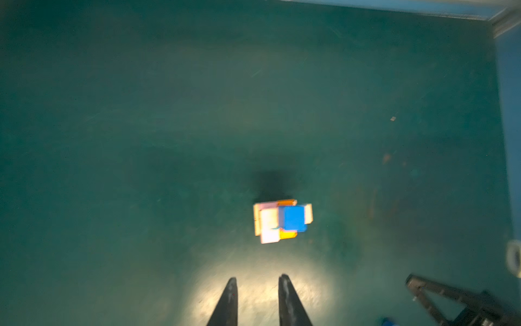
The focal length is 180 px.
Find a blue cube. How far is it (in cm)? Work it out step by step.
Location: (290, 213)
Edge pixels: (292, 206), (293, 230)
Size in the image = √((293 - 292)² + (230 - 206)²) = 24 px
Real size ≈ 2.9 cm
Depth = focal length × real size / size in the image = 180 × 2.9 / 24 = 21.8 cm
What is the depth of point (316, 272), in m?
0.339
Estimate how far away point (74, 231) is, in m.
0.292
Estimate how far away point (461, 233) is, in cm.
38.1
